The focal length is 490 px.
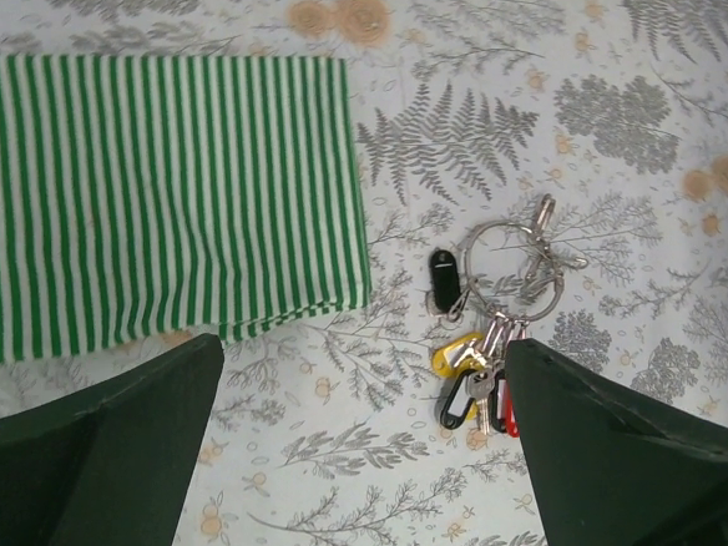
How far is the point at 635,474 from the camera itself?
0.077m

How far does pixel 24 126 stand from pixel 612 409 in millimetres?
357

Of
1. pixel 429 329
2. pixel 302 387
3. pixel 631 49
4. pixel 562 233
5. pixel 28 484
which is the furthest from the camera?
pixel 631 49

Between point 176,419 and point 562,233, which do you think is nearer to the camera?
point 176,419

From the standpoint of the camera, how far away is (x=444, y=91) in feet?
1.271

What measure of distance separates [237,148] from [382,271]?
133mm

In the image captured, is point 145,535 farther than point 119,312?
No

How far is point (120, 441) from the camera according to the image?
90 mm

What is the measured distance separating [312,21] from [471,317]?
25.5 centimetres

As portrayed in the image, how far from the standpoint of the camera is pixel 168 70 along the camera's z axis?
1.077 ft

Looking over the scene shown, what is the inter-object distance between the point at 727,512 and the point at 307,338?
0.985ft

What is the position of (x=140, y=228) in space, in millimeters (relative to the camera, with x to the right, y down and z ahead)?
(-144, -28, 315)

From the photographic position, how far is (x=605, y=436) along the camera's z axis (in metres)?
0.087

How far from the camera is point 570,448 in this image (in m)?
0.103

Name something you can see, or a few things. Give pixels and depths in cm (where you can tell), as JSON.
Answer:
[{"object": "green striped cloth", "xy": [158, 193], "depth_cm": 31.8}, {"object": "keyring", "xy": [507, 271]}]

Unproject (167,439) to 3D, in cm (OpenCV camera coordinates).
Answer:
(-4.5, 3.8, 11.0)

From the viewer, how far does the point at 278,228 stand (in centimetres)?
33.2

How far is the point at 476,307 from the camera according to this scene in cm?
37.6
